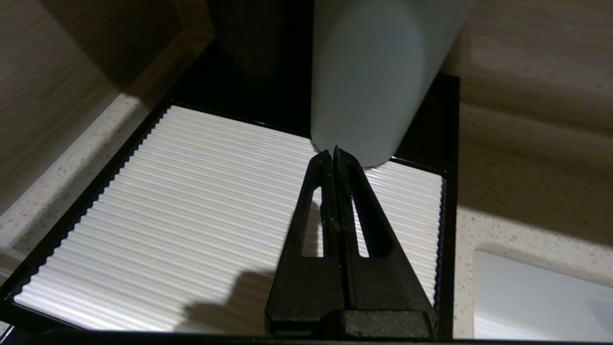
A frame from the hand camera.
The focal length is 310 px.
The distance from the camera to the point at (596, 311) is 23.6 centimetres.
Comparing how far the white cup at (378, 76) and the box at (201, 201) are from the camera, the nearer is the white cup.
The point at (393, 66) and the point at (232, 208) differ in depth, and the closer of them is the point at (393, 66).
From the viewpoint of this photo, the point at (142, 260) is 16.1 centimetres away.
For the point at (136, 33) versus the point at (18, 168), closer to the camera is the point at (18, 168).
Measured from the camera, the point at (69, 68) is 21.1 centimetres away.
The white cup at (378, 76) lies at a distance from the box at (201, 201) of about 11.9 centimetres.
